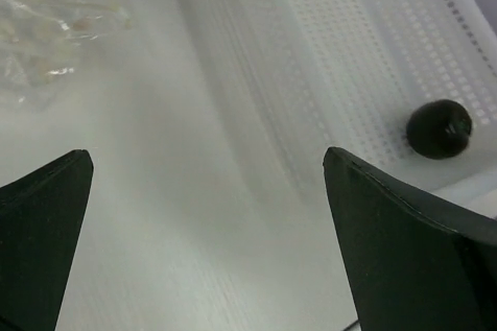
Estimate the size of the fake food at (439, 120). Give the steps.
Actual size ≈ 6.3 cm
Endpoints: (439, 100), (439, 159)
Size in pixels = 159 - 100 = 59 px
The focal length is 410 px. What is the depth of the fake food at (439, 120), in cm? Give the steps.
Depth = focal length × actual size / size in pixels = 410 × 6.3 / 59 = 43.8 cm
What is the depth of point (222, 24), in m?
0.456
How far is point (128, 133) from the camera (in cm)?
37.0
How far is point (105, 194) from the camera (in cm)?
34.2
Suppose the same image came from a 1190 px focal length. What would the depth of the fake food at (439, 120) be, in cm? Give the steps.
Depth = focal length × actual size / size in pixels = 1190 × 6.3 / 59 = 127.1 cm
